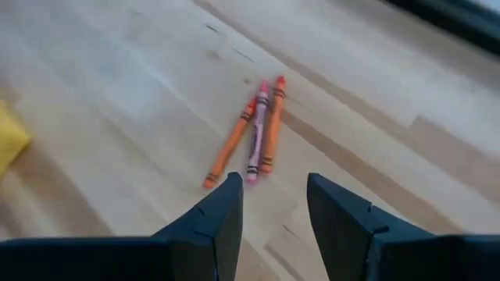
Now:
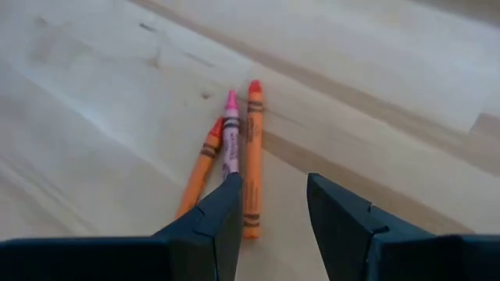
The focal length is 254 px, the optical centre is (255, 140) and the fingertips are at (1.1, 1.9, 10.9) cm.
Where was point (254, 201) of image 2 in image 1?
[269, 149]
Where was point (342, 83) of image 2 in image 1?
[337, 85]
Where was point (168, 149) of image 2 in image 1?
[218, 112]
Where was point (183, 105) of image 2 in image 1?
[231, 85]
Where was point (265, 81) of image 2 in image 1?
[287, 77]
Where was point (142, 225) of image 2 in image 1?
[190, 166]
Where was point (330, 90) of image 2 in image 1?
[329, 89]
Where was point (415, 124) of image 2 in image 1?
[377, 117]
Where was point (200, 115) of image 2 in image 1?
[241, 93]
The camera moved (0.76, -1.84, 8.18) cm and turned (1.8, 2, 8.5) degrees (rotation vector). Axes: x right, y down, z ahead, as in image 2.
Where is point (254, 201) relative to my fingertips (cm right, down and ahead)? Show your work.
Same point in image 1: (269, 149)
Lens distortion: small
With the camera's turn undone = (269, 149) rotated by (-1.8, -2, -8.5) degrees = (262, 155)
Shift in y = 155 - 201 = -46 px
Pixels from centre = 155 - 140 = 15 px
Depth = (focal length · move down - pixels from centre · move ahead) / shift = (254 · (-1.84) - 15 · 8.18) / (-46) = (-467.36 - 122.7) / (-46) = -590.06 / (-46) = 12.8 cm
Right of the camera = (x - centre x) · depth / focal length = (254 - 255) · 12.8 / 254 = -0.1 cm
Down from the camera = (y - centre y) · depth / focal length = (201 - 140) · 12.8 / 254 = 3.1 cm
From the fingertips = (right, down, depth) - fingertips = (-0.1, 3.1, 12.8) - (1.1, 1.9, 10.9) = (-1.2, 1.2, 1.9) cm
Would the fingertips close on that exact spot? no
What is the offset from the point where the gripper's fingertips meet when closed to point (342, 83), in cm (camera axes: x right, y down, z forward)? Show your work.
Same point in image 1: (337, 85)
Lens distortion: small
With the camera's turn undone = (337, 85) rotated by (-1.8, -2, -8.5) degrees = (319, 83)
Shift in x = 319 - 342 = -23 px
Pixels from centre = 319 - 255 = 64 px
Depth = (focal length · move right - pixels from centre · move ahead) / shift = (254 · 0.76 - 64 · 8.18) / (-23) = (193.04 - 523.52) / (-23) = -330.48 / (-23) = 14.4 cm
Right of the camera = (x - centre x) · depth / focal length = (342 - 255) · 14.4 / 254 = 4.9 cm
Down from the camera = (y - centre y) · depth / focal length = (83 - 140) · 14.4 / 254 = -3.2 cm
From the fingertips = (right, down, depth) - fingertips = (4.9, -3.2, 14.4) - (1.1, 1.9, 10.9) = (3.8, -5.1, 3.5) cm
Would the fingertips close on that exact spot? no
